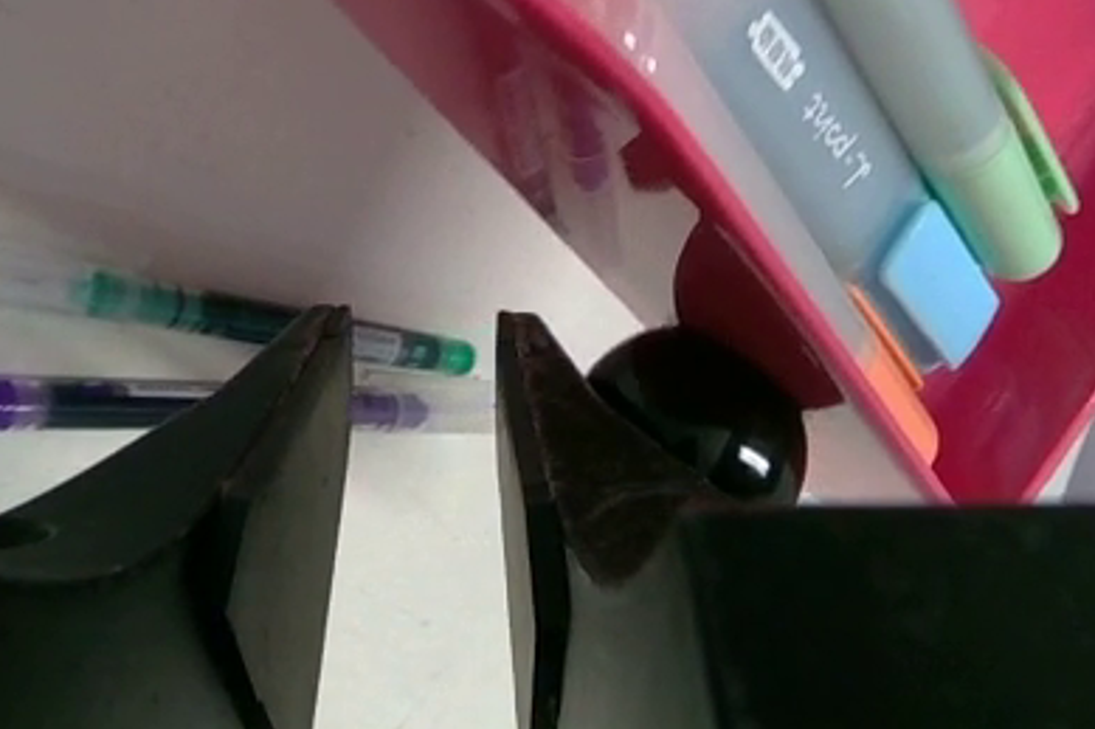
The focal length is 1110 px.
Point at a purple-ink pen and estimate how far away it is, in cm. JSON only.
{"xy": [102, 406], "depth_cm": 21.7}
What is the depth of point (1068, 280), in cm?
20.1
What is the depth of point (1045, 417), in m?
0.190
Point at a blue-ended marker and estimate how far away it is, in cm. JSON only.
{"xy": [764, 63], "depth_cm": 13.0}
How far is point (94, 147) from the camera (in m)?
0.210
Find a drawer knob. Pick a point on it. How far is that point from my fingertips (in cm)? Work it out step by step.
Where the fingertips would meet: at (420, 335), depth ≈ 14.9 cm
Drawer knob: at (705, 406), depth ≈ 13.0 cm
Forward = object depth − fingertip depth = 13.0 − 14.9 = -1.9 cm
Right of the fingertips ≈ 3.4 cm
Down from the fingertips ≈ 0.6 cm
Distance = √(forward² + right² + down²) = √((-1.9)² + 3.4² + 0.6²) = 3.9 cm
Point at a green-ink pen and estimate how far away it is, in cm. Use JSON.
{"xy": [243, 316], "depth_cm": 23.5}
